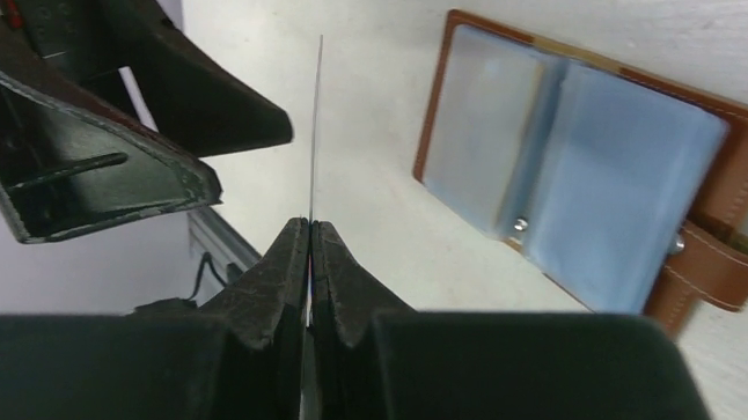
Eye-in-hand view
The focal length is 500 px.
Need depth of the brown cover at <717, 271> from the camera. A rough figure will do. ~168 mm
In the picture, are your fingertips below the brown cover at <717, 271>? no
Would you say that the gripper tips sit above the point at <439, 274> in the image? yes
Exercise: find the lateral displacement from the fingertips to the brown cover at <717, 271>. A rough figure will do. 138 mm right
